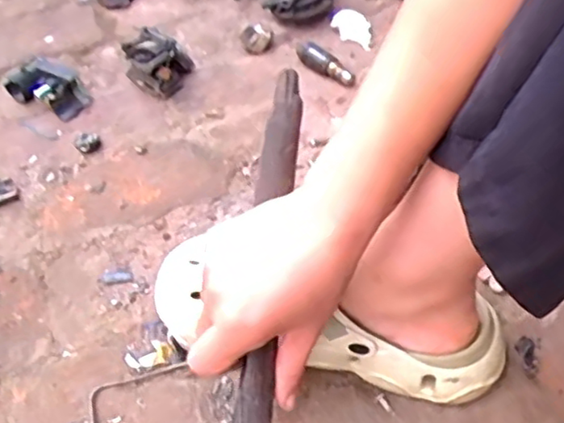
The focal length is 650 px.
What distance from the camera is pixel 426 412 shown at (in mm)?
478

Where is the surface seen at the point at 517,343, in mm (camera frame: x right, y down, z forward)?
(183, 103, 510)

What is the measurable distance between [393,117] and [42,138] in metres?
0.492

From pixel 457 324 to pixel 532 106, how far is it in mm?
218

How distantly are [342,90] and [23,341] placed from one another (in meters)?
0.427

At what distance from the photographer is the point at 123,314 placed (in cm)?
55.2

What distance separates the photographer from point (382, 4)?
0.849 m

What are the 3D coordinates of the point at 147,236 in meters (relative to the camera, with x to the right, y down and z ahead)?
(-0.128, 0.023, 0.610)

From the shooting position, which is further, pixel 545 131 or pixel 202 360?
pixel 202 360

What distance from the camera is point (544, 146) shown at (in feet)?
0.878

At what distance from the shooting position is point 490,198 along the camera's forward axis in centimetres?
29.6

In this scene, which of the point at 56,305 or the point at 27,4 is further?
the point at 27,4

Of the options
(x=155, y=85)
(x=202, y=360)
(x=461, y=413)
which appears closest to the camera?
(x=202, y=360)

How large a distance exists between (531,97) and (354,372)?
28.5 cm

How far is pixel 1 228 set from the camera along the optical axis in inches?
24.65

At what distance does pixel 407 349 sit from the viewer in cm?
46.3

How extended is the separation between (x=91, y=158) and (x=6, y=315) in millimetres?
197

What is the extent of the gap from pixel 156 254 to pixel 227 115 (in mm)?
208

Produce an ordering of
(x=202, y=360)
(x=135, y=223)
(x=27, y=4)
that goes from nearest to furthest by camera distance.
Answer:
(x=202, y=360) < (x=135, y=223) < (x=27, y=4)

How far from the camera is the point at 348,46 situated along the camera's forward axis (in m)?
0.800

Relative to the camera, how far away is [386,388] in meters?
0.489

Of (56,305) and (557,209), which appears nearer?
(557,209)

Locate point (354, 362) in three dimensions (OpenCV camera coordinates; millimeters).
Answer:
(55, 113, 488)
